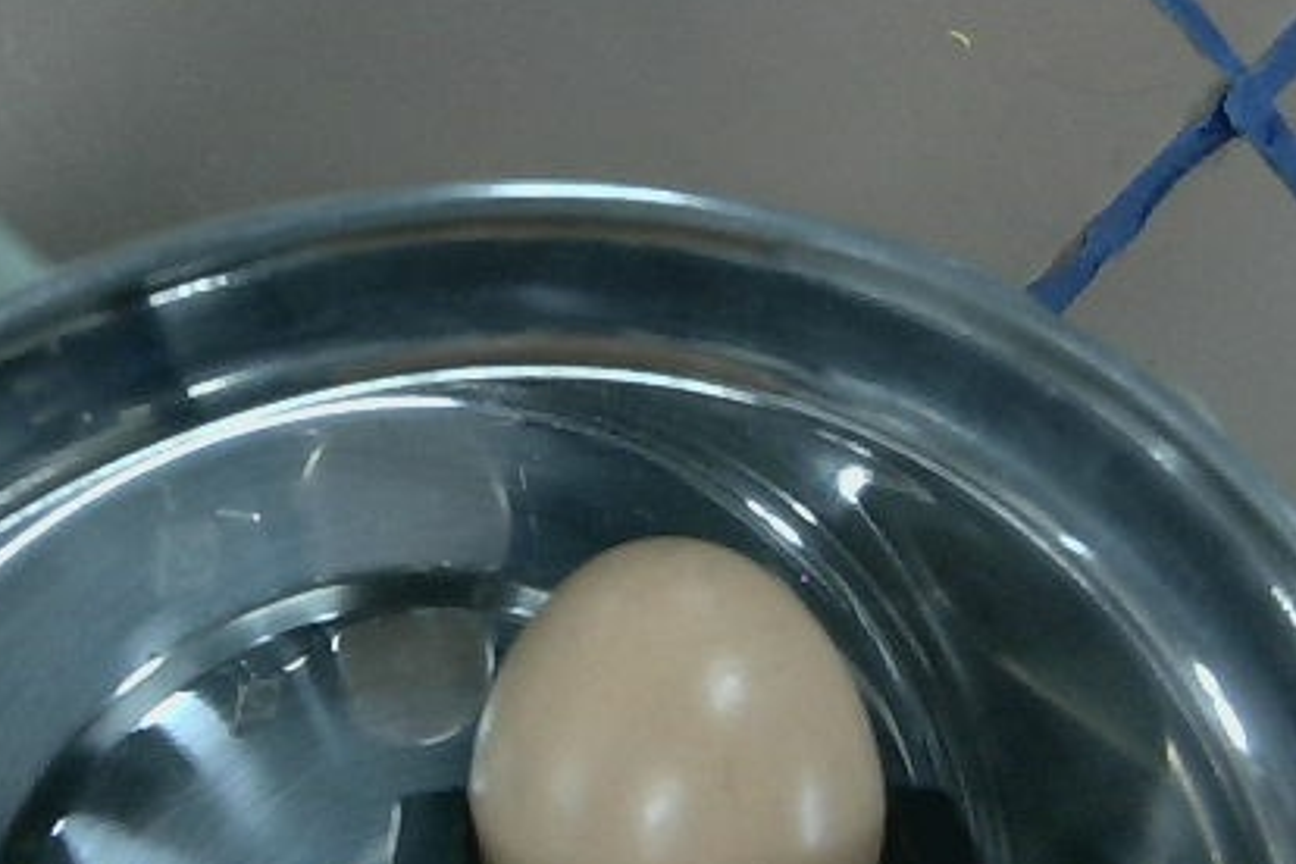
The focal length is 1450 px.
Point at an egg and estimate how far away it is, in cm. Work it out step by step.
Position in the image: (680, 781)
Edges: (477, 824), (881, 824)
Size in the image = 881 − 477 = 404 px
Real size ≈ 4.1 cm
Depth = focal length × real size ÷ size in the image = 1450 × 4.1 ÷ 404 = 14.7 cm
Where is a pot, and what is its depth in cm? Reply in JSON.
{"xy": [4, 680], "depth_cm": 19.8}
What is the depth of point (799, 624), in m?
0.157
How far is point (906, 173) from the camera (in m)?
0.292
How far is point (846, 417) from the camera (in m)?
0.174
